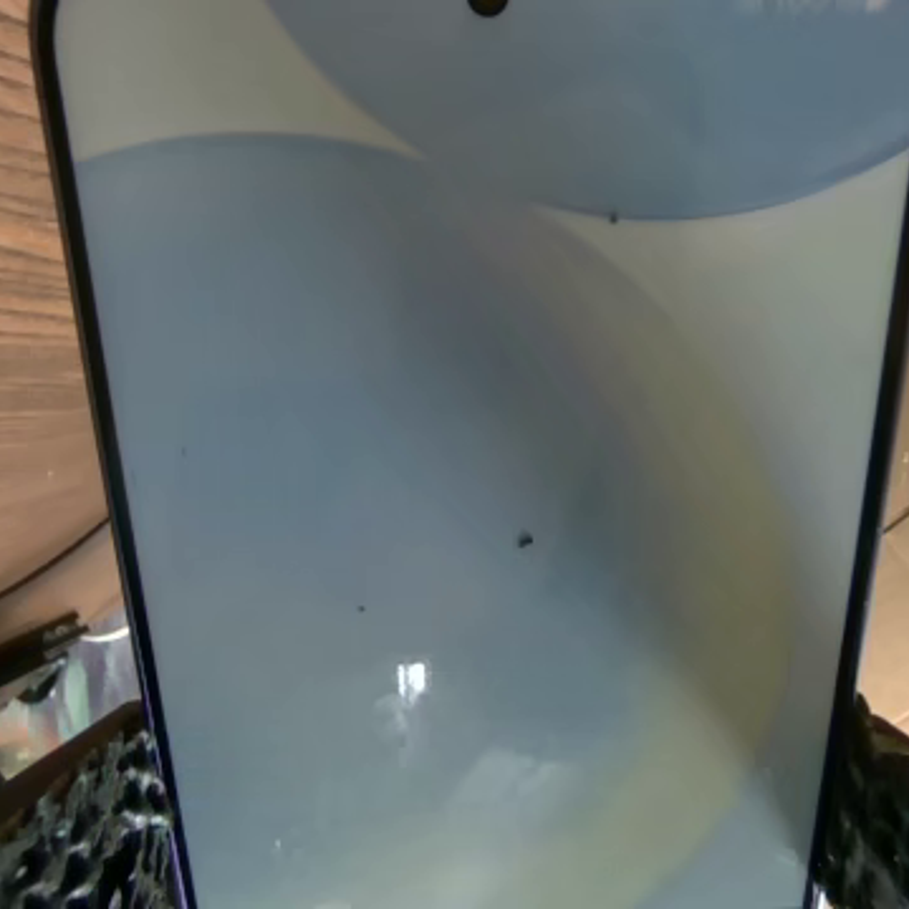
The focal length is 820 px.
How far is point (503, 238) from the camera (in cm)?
7.1
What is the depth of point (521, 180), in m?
0.070
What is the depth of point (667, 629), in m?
0.082
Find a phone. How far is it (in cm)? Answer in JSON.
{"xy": [493, 241], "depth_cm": 7.1}
